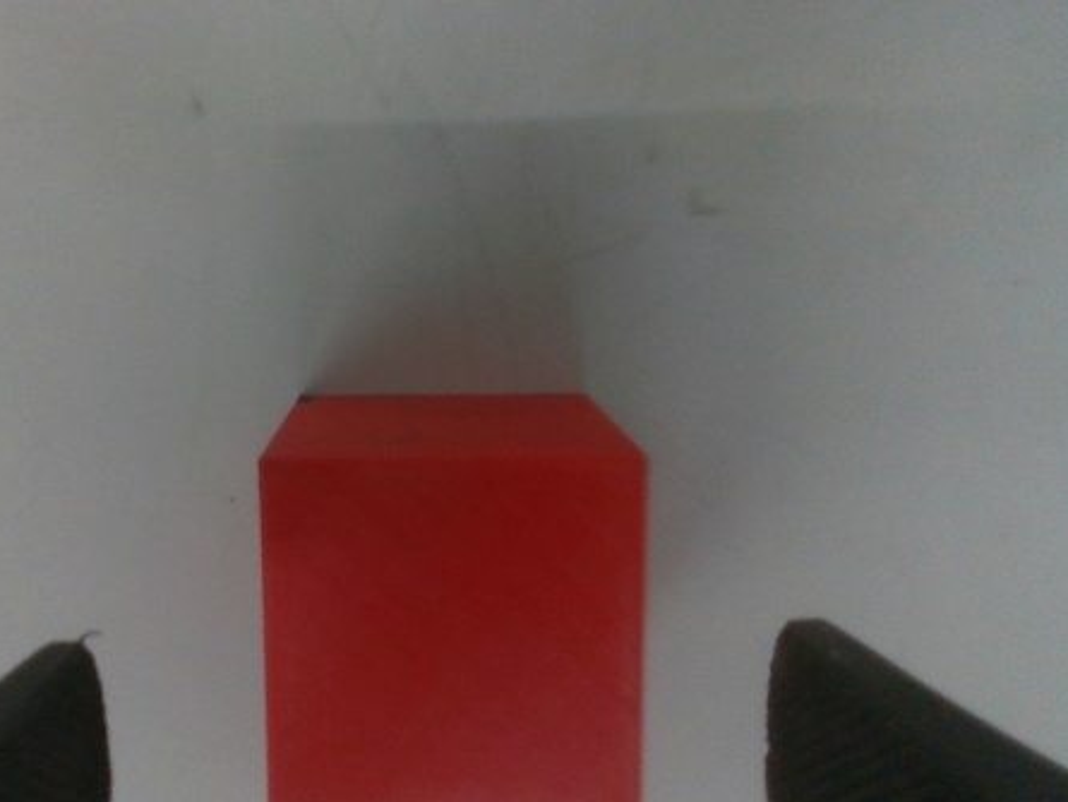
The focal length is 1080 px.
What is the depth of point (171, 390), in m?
0.181
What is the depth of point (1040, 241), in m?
0.177
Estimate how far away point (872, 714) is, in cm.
9.5
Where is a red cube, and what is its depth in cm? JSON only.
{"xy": [452, 608], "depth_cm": 12.5}
